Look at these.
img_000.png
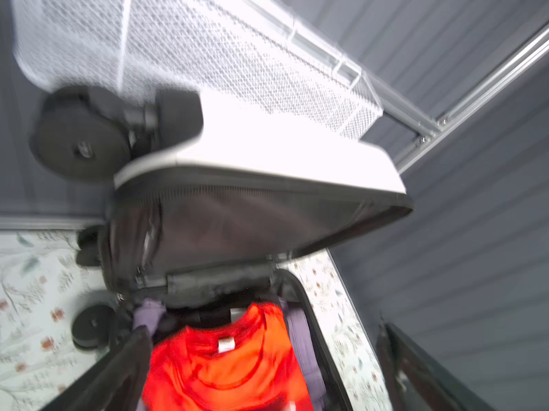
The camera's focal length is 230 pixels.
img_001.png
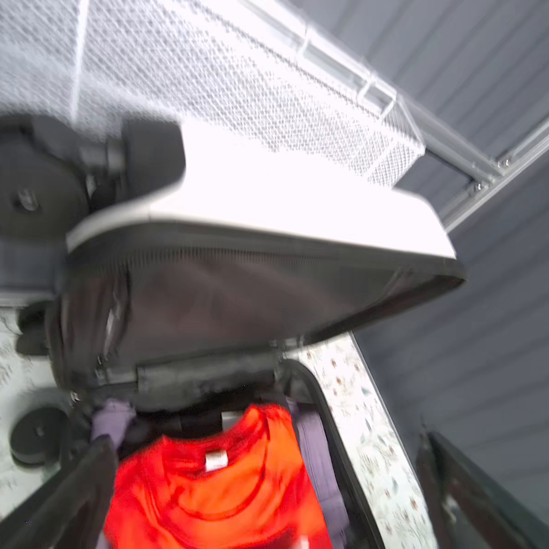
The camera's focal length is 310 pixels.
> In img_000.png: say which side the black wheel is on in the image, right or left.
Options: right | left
left
